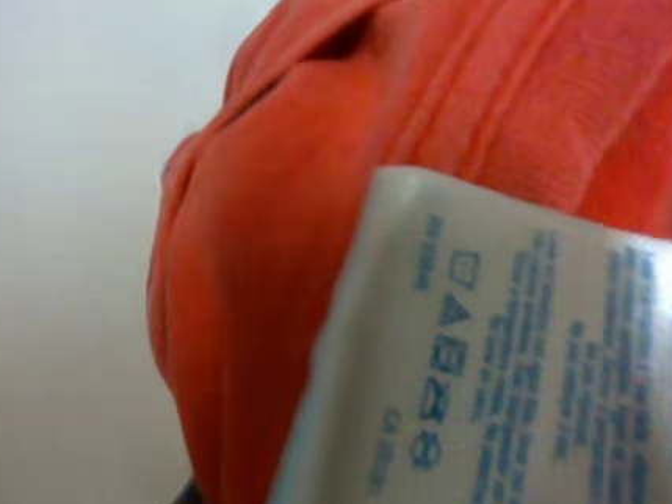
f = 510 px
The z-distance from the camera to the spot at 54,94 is 24.1 cm.
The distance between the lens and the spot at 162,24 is 25.8 cm.
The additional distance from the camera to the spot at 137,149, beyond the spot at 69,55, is 4.1 cm.
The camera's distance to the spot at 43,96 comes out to 23.9 cm.
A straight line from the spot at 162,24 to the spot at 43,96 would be 7.1 cm long.
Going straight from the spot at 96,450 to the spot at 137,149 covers 21.0 cm.
